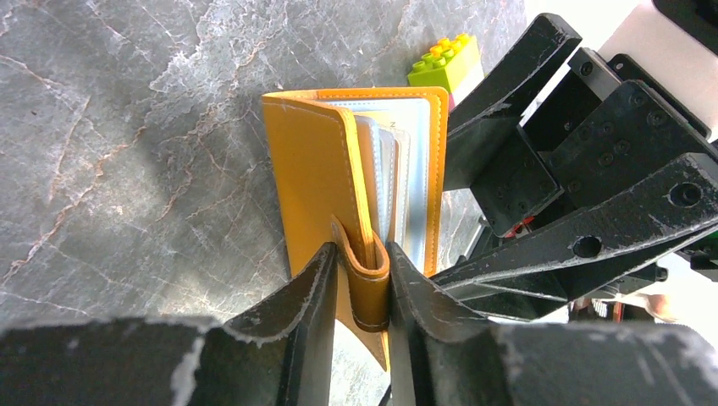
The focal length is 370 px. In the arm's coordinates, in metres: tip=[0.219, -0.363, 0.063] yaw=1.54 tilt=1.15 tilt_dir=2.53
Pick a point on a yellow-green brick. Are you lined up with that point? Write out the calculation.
Yellow-green brick: pixel (444, 65)
Spot straight below the gripper: (289, 241)
Gap right in the image ~ 0.124 m
Gap up in the image ~ 0.114 m
Image right, in the arm's axes = (cos(yaw), sin(yaw)) = (cos(1.54), sin(1.54)) = (0.031, 1.000)
Image up, in the arm's axes = (-sin(yaw), cos(yaw)) = (-1.000, 0.031)
Move = gap right * image right + gap up * image up = 0.124 * (0.031, 1.000) + 0.114 * (-1.000, 0.031) = (-0.110, 0.128) m
Target = tip + move = (0.219, -0.363) + (-0.110, 0.128) = (0.109, -0.235) m
Length of the move = sqrt((-0.110)**2 + 0.128**2) = 0.169 m
Lined up (within 0.02 m)? 0.169 >= 0.02, so no
